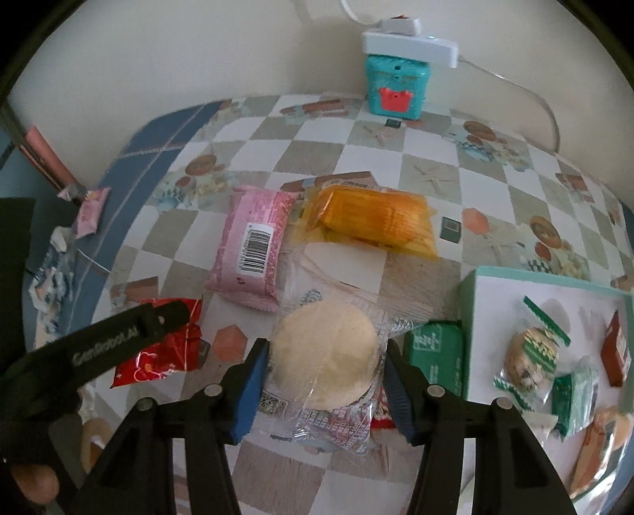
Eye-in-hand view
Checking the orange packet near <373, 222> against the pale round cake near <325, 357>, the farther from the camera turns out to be the orange packet.
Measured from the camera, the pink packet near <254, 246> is 0.17m away.
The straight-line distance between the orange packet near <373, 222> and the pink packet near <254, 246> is 0.09m.
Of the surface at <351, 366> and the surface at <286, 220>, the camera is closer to the surface at <351, 366>.
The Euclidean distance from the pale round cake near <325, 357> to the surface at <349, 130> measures 0.27m.
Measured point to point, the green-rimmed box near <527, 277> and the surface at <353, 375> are 0.17m apart.
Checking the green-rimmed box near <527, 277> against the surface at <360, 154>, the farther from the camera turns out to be the surface at <360, 154>.
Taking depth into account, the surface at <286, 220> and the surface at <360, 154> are 0.12m apart.
